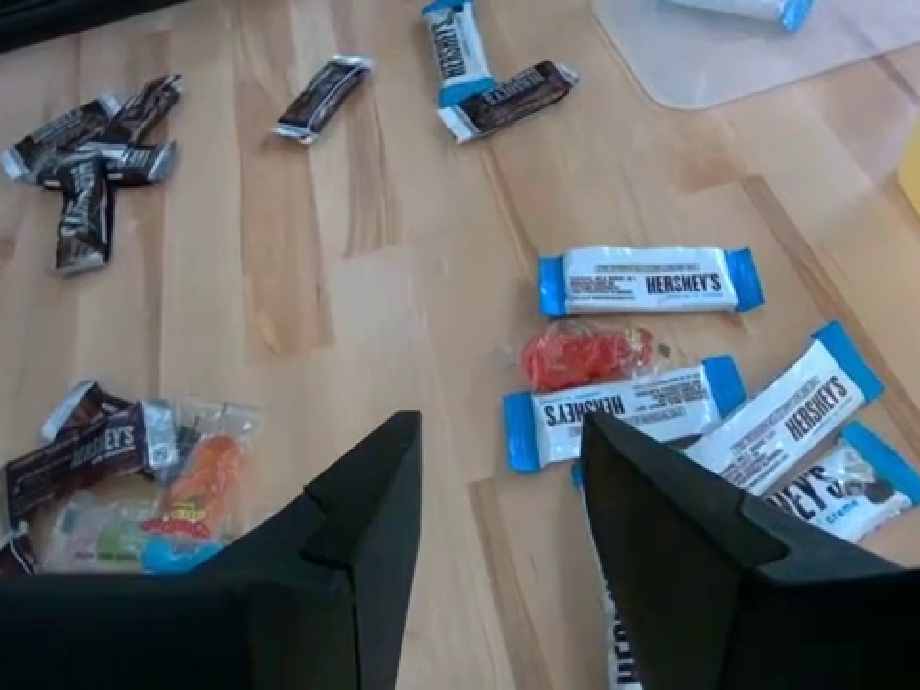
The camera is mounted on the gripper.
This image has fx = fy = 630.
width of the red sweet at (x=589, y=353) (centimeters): 2.2
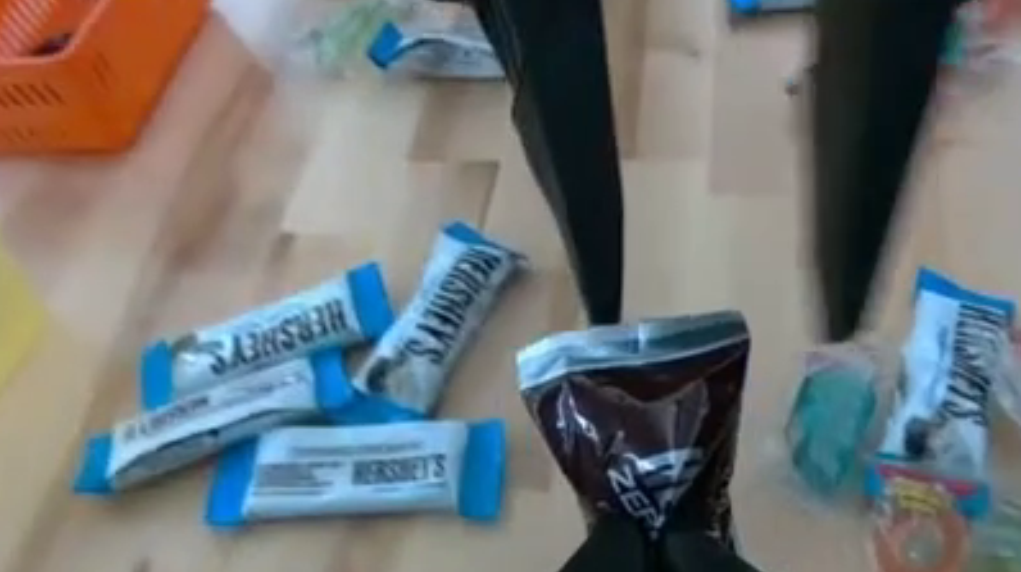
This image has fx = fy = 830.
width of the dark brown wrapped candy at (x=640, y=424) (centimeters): 2.7
